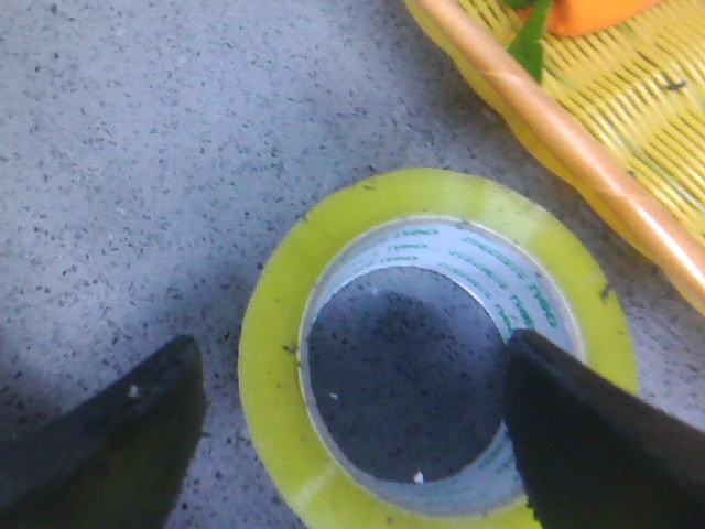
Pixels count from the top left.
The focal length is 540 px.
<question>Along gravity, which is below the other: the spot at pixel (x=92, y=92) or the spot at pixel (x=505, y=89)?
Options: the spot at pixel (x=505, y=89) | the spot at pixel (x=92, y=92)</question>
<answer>the spot at pixel (x=92, y=92)</answer>
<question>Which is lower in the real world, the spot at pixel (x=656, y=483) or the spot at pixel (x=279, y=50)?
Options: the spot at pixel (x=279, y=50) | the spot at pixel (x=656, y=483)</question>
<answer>the spot at pixel (x=279, y=50)</answer>
